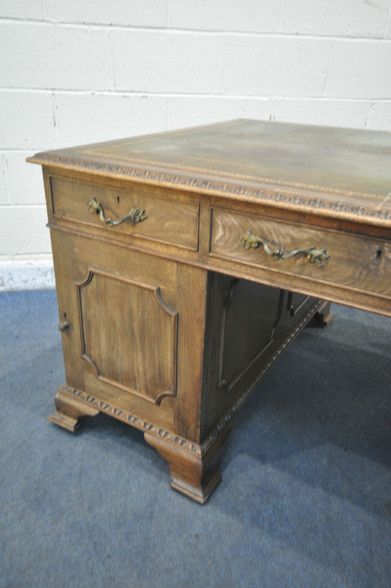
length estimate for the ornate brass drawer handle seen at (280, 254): 0.18 m
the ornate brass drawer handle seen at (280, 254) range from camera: 1.30 m
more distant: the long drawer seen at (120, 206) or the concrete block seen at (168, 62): the concrete block
